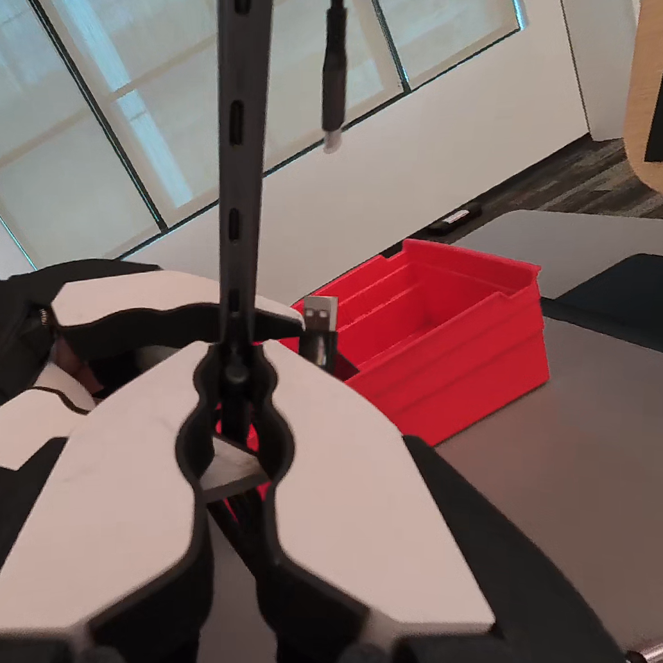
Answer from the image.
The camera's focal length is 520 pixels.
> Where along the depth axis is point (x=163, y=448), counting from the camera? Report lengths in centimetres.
8.6 cm.
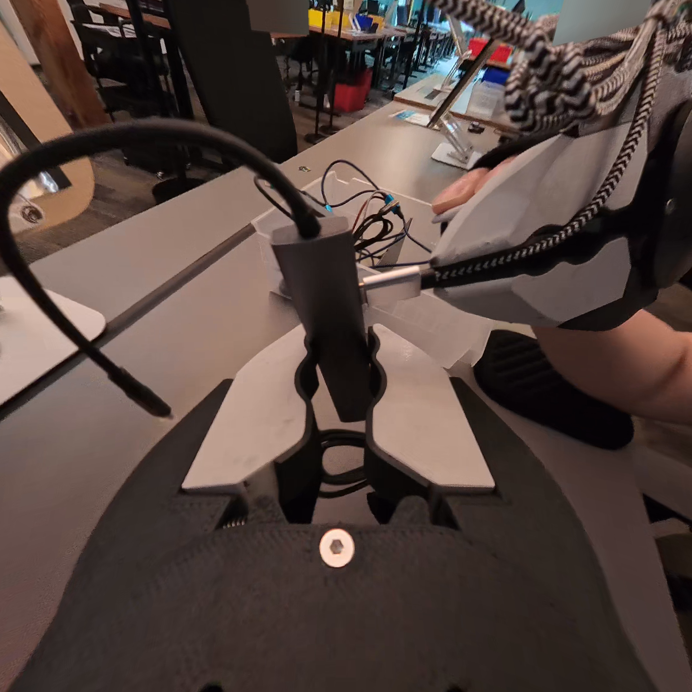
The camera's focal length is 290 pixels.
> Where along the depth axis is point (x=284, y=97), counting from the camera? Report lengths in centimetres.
97.5 cm.
